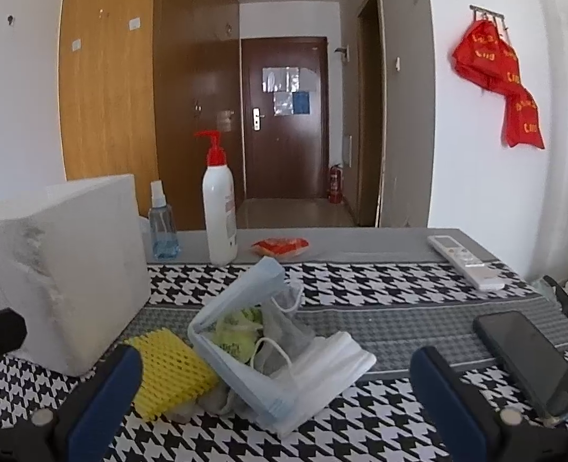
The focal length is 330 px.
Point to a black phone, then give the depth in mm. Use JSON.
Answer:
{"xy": [531, 364], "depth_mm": 224}

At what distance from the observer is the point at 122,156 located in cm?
142.9

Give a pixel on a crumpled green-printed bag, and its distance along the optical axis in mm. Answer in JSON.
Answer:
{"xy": [240, 330], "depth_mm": 247}

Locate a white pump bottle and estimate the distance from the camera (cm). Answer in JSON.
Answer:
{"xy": [219, 207], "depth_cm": 45.5}

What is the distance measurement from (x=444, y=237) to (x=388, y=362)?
0.343 m

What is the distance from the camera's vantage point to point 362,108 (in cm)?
261.1

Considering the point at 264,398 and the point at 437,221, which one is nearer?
the point at 264,398

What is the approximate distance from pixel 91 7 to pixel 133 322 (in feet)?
5.655

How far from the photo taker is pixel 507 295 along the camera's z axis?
367mm

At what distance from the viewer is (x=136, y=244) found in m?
0.347

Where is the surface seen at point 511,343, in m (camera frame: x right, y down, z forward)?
(0.235, 0.109, 0.257)

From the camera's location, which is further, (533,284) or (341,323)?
(533,284)

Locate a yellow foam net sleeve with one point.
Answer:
(168, 370)

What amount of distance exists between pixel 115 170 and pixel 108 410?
1.635 m

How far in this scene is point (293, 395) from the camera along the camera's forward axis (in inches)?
8.84

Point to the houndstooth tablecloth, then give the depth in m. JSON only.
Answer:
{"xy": [328, 461], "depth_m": 0.177}

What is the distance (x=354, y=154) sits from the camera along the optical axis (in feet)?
10.094

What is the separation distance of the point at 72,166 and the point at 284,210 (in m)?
2.341

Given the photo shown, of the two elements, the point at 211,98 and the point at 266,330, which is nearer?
the point at 266,330

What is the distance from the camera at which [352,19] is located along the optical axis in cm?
265.2

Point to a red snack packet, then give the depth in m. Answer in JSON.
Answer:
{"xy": [280, 245], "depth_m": 0.493}

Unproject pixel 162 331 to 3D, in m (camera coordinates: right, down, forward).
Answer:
(-0.133, 0.108, 0.325)

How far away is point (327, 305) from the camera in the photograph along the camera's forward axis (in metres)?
0.370
